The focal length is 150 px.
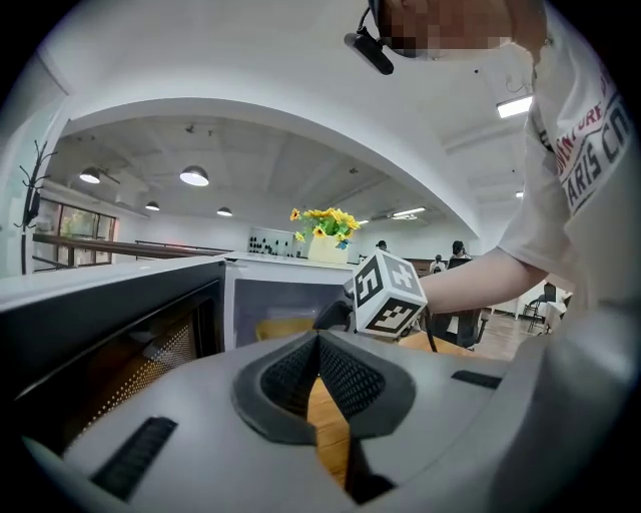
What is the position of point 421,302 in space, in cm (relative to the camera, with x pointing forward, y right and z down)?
(14.7, 11.4, 5.1)

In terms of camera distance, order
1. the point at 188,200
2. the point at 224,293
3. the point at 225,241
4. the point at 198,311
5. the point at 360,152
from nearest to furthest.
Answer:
the point at 198,311 → the point at 224,293 → the point at 360,152 → the point at 188,200 → the point at 225,241

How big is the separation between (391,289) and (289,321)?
0.948 feet

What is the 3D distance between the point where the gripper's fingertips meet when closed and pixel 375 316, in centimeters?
6.7

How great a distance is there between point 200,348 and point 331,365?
0.162 metres

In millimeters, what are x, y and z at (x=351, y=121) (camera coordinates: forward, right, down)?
(1141, 299, -1292)

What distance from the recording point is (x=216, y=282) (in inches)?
6.06

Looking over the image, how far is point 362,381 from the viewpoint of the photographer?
0.199 ft

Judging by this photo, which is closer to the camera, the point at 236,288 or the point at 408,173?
the point at 236,288

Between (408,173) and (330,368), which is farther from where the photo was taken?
(408,173)

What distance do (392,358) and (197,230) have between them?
6.087 meters

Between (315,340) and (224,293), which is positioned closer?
(315,340)

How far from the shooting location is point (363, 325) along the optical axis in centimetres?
15.8

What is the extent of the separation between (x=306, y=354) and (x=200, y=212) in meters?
5.651

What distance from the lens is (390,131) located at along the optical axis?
1.384m

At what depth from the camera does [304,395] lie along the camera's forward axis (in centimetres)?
8.0

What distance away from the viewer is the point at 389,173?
158.5 centimetres

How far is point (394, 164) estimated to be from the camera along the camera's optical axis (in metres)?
1.409

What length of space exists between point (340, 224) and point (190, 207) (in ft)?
18.202

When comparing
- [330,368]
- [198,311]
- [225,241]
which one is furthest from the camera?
[225,241]

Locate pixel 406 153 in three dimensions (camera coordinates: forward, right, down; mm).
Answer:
(1511, 1073, -1283)

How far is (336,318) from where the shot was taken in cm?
25.3

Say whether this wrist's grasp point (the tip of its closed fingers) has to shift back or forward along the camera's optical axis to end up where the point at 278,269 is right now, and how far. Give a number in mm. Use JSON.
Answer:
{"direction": "forward", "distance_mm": 113}

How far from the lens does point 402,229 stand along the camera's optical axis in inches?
210.78

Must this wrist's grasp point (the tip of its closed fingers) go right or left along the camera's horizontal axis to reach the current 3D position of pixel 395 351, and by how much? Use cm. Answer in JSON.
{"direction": "right", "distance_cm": 3.2}

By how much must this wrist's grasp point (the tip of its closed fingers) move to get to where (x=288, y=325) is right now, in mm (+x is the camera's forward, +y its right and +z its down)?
(236, -83, 114)

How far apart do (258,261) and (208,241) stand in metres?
5.807
